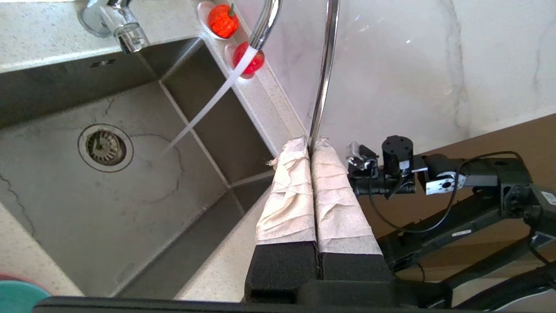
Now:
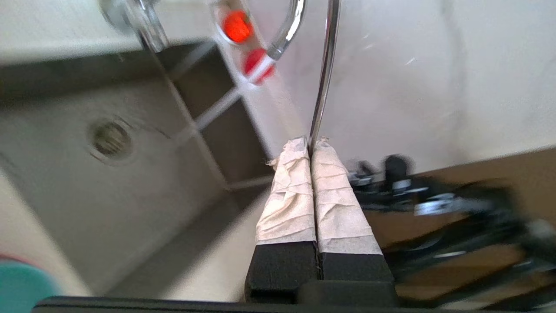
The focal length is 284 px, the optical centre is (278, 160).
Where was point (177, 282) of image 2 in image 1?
[180, 285]
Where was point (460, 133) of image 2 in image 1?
[461, 109]
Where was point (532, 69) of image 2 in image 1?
[532, 34]
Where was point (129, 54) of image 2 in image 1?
[110, 57]
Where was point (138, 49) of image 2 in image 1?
[118, 50]
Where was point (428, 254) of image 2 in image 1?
[436, 235]
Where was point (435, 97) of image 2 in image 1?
[432, 73]
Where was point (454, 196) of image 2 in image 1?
[456, 174]
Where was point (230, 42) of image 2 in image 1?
[216, 37]
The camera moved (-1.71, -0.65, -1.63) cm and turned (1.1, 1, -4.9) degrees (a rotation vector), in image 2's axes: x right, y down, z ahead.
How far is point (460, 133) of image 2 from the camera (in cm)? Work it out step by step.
Same point in image 1: (461, 109)
Lens distortion: small
With the camera's turn undone = (461, 109) rotated by (-1.1, -1, 4.9) degrees = (457, 131)
Disparity in x = 457 − 460 = -3 px, too small to triangulate
Estimated depth ≈ 66.9 cm
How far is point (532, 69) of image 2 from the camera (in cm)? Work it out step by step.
Same point in image 1: (532, 34)
Lens distortion: small
With the camera's turn undone = (532, 34) rotated by (-1.1, -1, 4.9) degrees = (531, 64)
Disparity in y = 64 − 69 = -5 px, too small to triangulate
Estimated depth ≈ 56.6 cm
